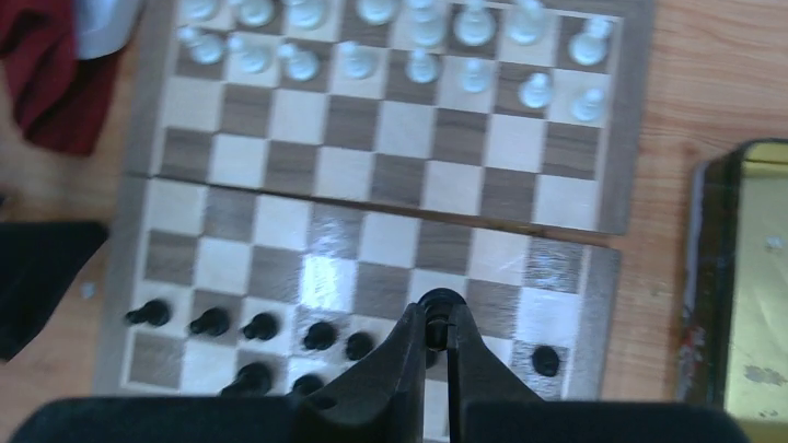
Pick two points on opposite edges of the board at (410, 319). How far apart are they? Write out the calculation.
Physical size ≈ 28.5 cm
Edges: (107, 283), (607, 344)
Apparent size = sqrt((607 - 107)^2 + (344 - 283)^2) = 504 px
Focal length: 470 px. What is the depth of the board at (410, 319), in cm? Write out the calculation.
Distance from the camera = focal length * physical size / apparent size = 470 * 28.5 / 504 = 26.6 cm
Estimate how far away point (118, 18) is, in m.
0.28
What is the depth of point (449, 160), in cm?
26.0
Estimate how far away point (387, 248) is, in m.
0.26
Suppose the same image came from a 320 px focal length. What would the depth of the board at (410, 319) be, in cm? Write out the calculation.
Distance from the camera = focal length * physical size / apparent size = 320 * 28.5 / 504 = 18.1 cm
